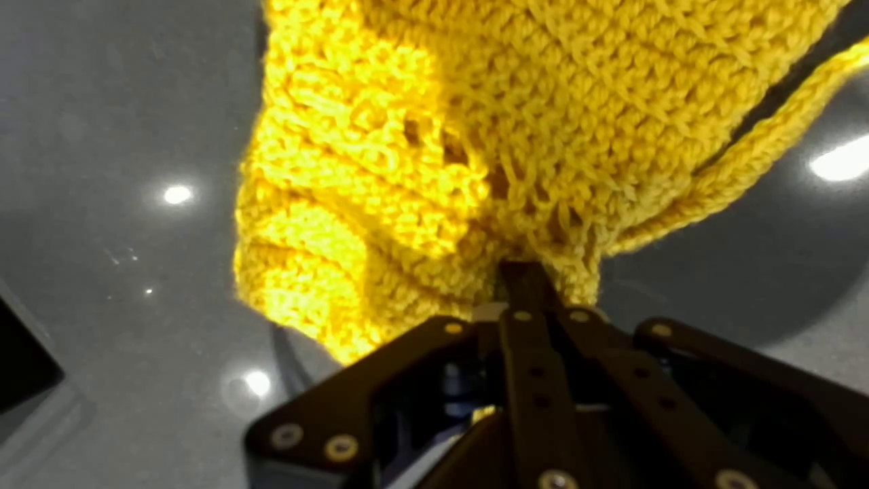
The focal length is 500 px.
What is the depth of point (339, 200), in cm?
17.2
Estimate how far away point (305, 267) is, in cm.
18.0
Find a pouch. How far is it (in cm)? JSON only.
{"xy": [597, 89], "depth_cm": 15.2}
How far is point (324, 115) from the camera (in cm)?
16.7
